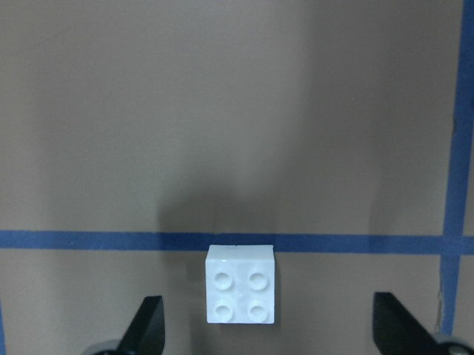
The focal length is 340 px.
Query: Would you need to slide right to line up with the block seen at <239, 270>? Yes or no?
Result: no
